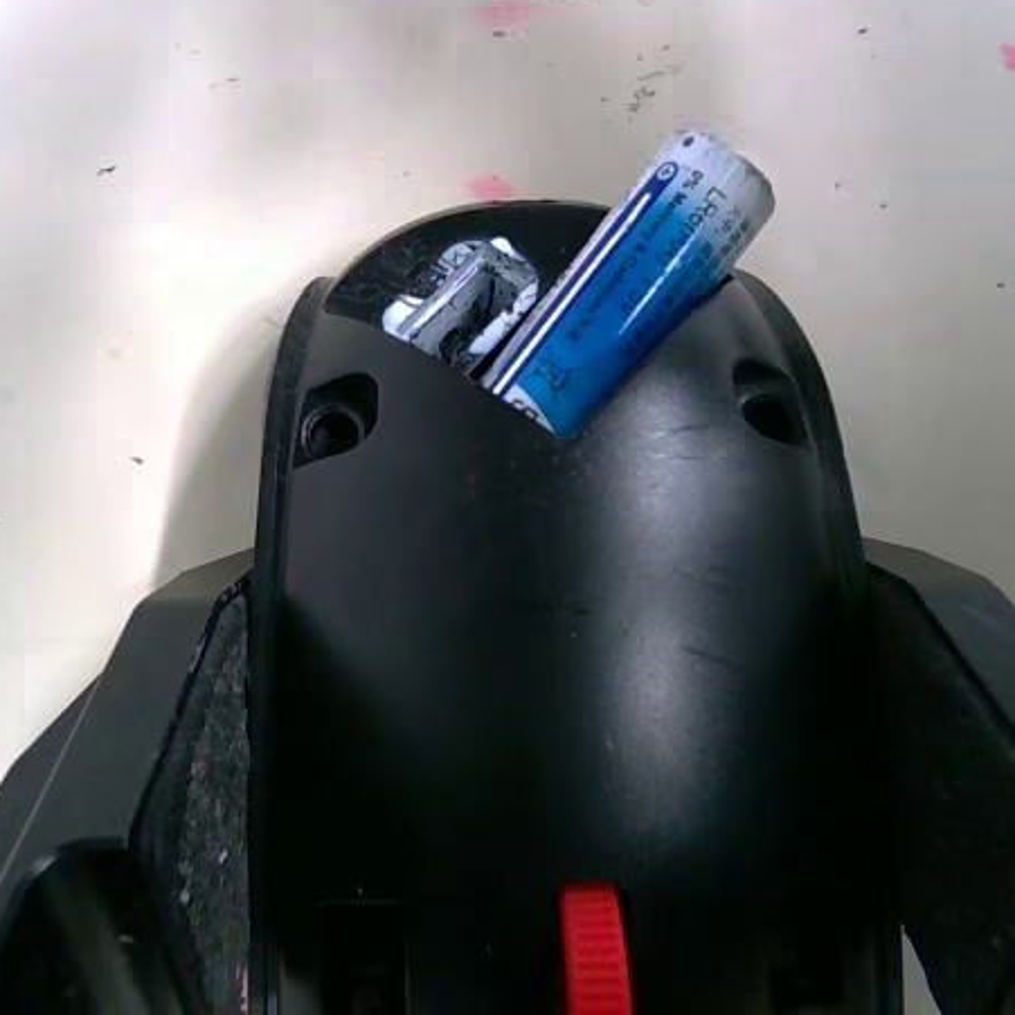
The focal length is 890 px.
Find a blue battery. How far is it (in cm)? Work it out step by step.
Location: (665, 250)
Opposite edges: (532, 415), (739, 156)
Size in the image = sqrt((739 - 532)^2 + (415 - 156)^2) = 332 px
True size: about 3.4 cm
Distance = focal length * true size / size in the image = 890 * 3.4 / 332 = 9.1 cm
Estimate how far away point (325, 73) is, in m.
0.136
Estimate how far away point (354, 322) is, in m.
0.091
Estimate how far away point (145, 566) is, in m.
0.107
